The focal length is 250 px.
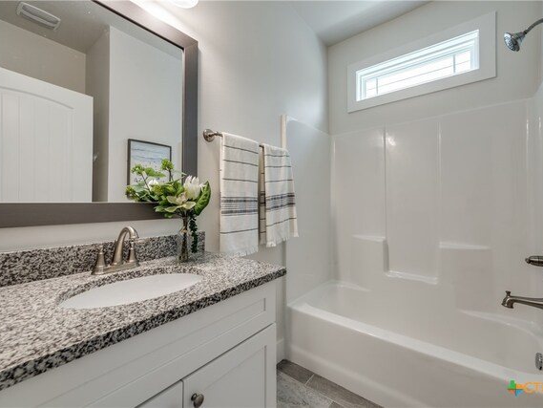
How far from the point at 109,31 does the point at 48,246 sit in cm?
83

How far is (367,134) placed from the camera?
2087 millimetres

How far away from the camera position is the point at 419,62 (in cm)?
195

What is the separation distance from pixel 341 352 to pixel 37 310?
145 cm

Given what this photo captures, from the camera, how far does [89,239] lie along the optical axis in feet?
3.03

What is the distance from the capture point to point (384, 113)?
206 cm

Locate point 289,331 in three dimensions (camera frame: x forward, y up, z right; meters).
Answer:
(1.73, -0.88, 0.13)

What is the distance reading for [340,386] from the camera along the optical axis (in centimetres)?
147

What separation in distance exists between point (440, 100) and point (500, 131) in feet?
1.48

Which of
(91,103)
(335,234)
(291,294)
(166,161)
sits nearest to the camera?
(91,103)

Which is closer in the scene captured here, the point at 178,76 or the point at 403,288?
the point at 178,76

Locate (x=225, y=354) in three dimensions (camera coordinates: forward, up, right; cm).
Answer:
(75, -44, -13)

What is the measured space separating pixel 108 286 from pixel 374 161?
1.95 m

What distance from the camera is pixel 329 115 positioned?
2377mm

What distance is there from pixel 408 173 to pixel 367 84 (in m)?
0.92

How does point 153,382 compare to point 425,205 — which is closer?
point 153,382

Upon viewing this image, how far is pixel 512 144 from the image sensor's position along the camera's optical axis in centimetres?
153

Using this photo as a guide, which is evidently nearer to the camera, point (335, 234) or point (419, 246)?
point (419, 246)

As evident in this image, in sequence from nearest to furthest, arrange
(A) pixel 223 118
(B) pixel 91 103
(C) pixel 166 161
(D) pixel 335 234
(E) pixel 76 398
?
(E) pixel 76 398
(B) pixel 91 103
(C) pixel 166 161
(A) pixel 223 118
(D) pixel 335 234

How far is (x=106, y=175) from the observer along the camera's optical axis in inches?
38.3

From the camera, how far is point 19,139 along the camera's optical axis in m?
0.80

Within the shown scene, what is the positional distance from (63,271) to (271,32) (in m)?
1.78

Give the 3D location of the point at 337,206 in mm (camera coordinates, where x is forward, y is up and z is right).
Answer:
(2267, -27, 610)
